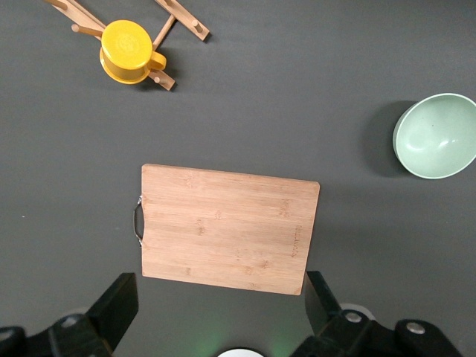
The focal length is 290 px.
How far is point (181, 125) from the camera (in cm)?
52.3
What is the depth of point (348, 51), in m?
0.476
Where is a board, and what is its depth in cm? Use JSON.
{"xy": [228, 230], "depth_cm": 55.7}
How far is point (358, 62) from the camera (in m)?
0.479
